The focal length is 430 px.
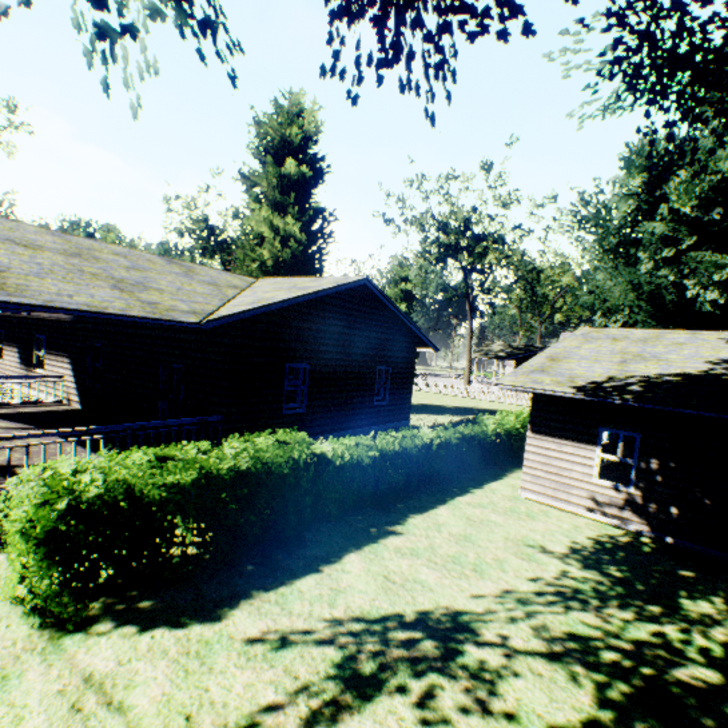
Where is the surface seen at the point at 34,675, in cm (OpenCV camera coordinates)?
(-395, 375, 515)

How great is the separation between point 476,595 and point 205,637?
14.9 feet

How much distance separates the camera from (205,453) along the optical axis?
8302 millimetres

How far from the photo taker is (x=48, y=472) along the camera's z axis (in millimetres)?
6250

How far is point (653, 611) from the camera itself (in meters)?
7.27

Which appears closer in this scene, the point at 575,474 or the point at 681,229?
the point at 575,474

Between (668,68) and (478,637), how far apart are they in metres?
12.3

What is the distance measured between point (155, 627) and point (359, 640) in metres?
2.95

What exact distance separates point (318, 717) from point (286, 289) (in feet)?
38.8

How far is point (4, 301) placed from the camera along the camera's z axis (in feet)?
24.2

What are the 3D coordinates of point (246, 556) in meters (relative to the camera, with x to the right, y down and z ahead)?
(-2.29, 3.79, 8.32)

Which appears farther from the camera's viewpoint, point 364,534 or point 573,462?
point 573,462

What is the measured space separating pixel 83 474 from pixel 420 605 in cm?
566

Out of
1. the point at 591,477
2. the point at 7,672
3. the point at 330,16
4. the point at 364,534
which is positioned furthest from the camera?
the point at 591,477

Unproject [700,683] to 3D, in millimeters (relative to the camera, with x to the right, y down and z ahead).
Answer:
(4749, 4501, 5561)

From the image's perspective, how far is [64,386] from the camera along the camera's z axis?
1763 centimetres

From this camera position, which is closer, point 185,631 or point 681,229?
point 185,631

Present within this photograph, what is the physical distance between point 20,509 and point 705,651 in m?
10.3

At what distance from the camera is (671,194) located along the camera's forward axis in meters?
19.7

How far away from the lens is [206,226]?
173ft

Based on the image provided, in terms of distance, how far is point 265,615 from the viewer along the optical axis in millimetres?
6534

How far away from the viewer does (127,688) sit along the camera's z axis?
5015 mm

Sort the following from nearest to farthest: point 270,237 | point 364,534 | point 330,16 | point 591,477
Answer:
point 330,16 < point 364,534 < point 591,477 < point 270,237
